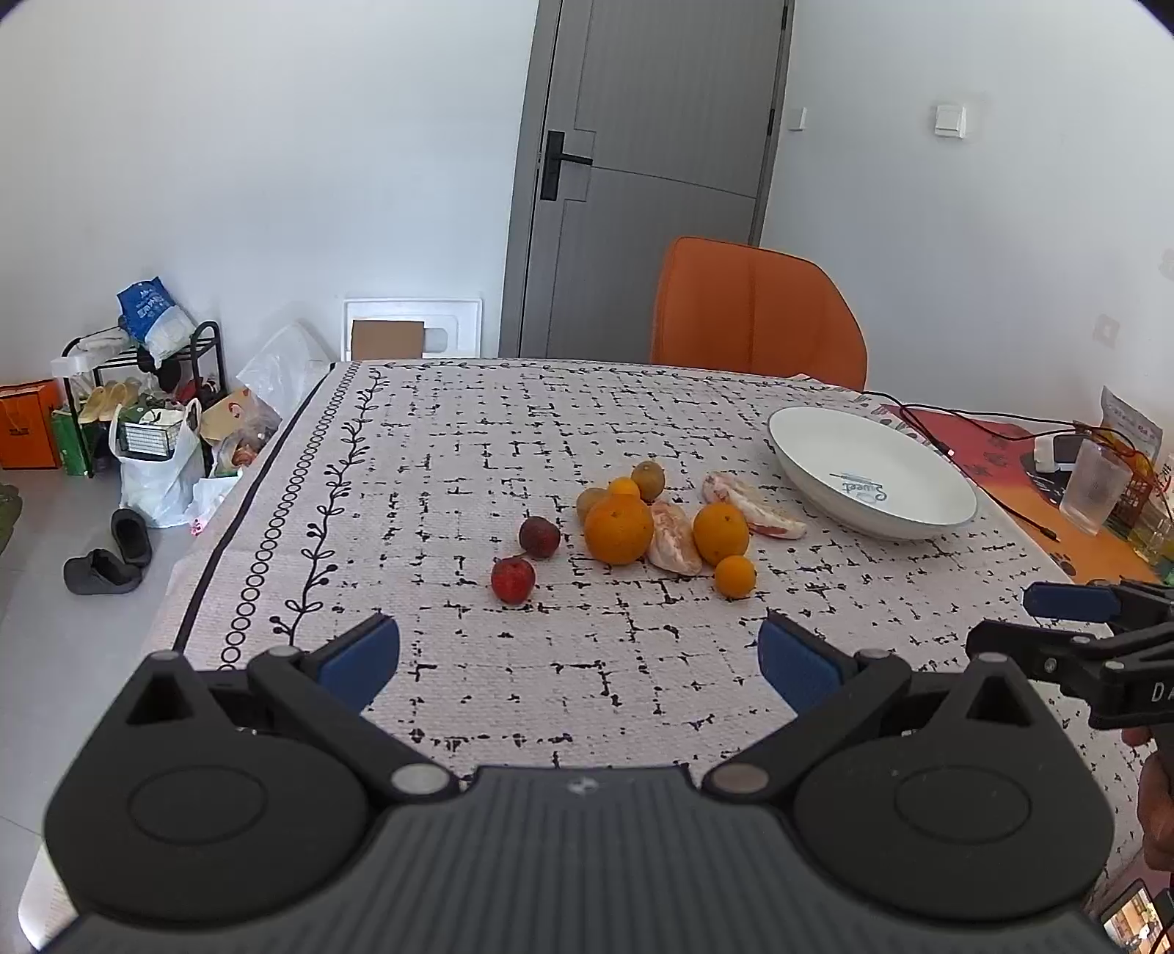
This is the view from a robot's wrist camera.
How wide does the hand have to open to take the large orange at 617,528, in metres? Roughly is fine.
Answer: 0.04 meters
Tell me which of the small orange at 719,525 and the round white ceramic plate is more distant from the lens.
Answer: the round white ceramic plate
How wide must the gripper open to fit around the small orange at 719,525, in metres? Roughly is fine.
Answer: 0.03 meters
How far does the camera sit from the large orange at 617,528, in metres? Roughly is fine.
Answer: 0.31 meters
